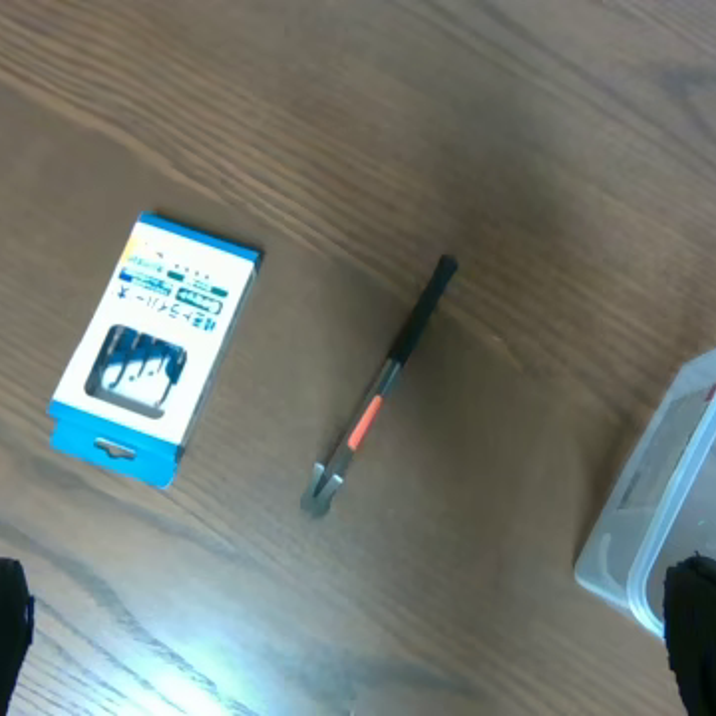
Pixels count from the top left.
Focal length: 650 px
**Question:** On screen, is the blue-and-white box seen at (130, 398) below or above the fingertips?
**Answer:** Above

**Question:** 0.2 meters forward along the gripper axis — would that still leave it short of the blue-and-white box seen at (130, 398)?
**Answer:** Yes

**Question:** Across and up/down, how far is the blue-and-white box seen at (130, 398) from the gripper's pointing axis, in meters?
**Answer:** 0.127 meters left; 0.112 meters down

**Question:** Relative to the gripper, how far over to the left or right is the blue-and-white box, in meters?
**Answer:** 0.127 meters left

